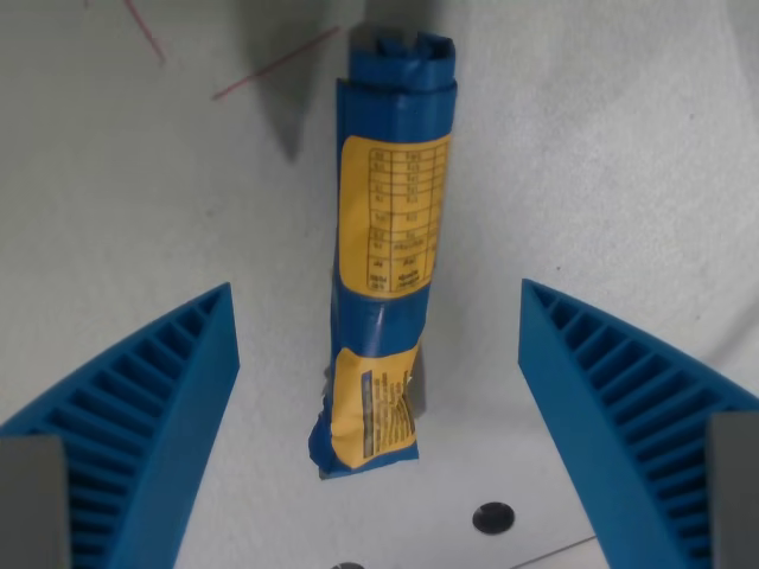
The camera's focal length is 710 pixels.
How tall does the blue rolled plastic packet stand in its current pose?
37 mm
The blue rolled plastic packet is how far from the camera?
197 mm
